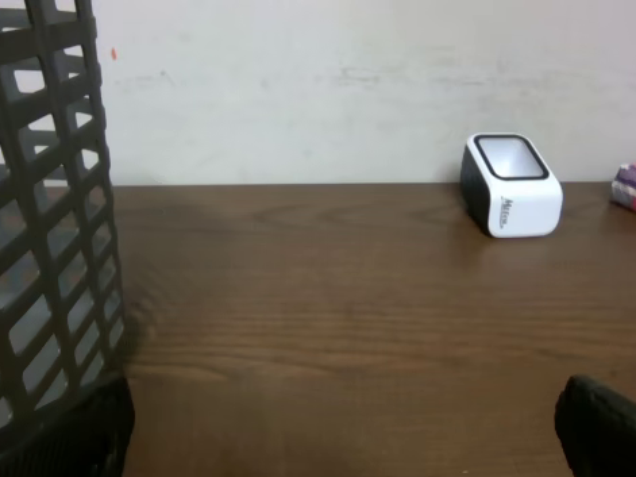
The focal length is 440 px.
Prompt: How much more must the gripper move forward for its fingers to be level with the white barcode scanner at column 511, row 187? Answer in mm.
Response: Approx. 392 millimeters

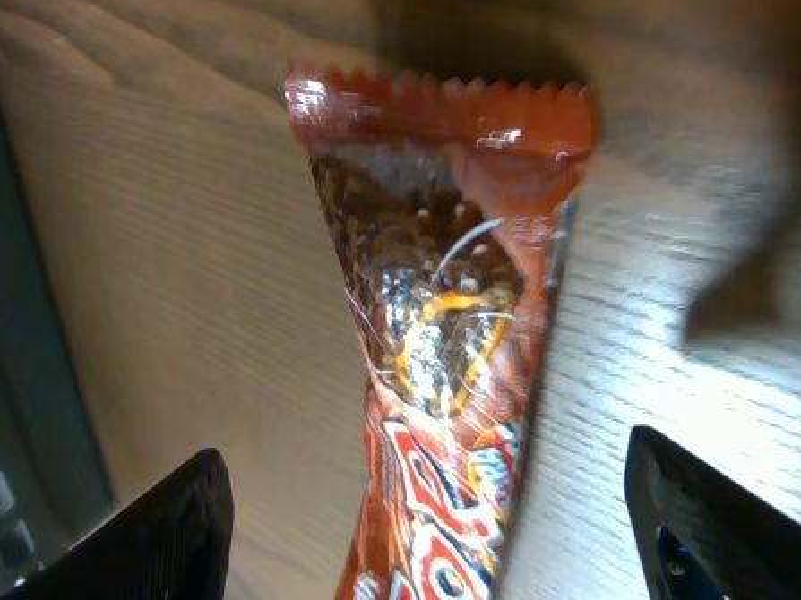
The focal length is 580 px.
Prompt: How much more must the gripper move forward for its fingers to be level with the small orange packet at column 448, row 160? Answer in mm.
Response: Approx. 24 millimeters

